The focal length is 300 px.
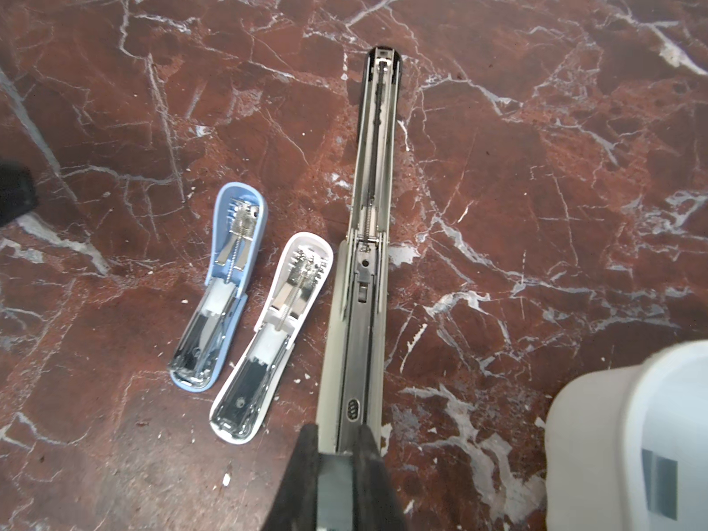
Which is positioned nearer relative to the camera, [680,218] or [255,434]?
[255,434]

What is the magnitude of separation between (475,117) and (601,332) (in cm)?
16.3

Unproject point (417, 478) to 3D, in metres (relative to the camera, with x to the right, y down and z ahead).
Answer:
(0.033, 0.107, 0.163)

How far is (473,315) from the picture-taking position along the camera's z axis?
192 millimetres

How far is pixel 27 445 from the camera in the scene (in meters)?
0.150

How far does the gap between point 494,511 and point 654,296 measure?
0.529 ft

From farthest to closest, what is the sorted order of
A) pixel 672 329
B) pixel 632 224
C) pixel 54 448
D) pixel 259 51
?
pixel 259 51, pixel 632 224, pixel 672 329, pixel 54 448

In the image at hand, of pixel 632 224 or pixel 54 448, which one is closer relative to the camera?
pixel 54 448

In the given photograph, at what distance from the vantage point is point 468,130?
0.776ft

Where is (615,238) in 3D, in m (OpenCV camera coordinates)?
(0.175, -0.017, 0.216)

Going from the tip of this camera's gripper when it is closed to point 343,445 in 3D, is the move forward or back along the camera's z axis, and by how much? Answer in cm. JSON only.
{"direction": "forward", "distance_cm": 4.6}

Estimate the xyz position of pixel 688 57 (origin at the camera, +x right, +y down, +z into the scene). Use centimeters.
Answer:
(27.7, -16.3, 27.4)

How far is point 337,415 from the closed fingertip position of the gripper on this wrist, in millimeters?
58

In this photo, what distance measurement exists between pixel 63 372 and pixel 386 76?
0.270 meters

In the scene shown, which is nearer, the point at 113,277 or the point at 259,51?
the point at 113,277

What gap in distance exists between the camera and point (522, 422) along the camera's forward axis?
0.176 m

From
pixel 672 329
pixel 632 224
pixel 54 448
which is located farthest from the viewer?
pixel 632 224

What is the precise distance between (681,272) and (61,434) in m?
0.388

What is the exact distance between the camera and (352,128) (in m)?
0.230

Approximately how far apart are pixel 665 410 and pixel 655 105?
21.7 cm

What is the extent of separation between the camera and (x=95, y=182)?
7.91 inches

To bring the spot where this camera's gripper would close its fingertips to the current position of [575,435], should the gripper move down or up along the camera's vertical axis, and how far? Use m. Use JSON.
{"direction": "down", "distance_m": 0.021}

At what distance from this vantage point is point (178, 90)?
0.230m

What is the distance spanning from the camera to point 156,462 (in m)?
0.154

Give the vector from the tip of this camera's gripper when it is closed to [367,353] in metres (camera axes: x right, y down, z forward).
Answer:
(0.015, -0.008, 0.062)

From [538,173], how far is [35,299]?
1.144 feet

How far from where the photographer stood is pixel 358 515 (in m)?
0.065
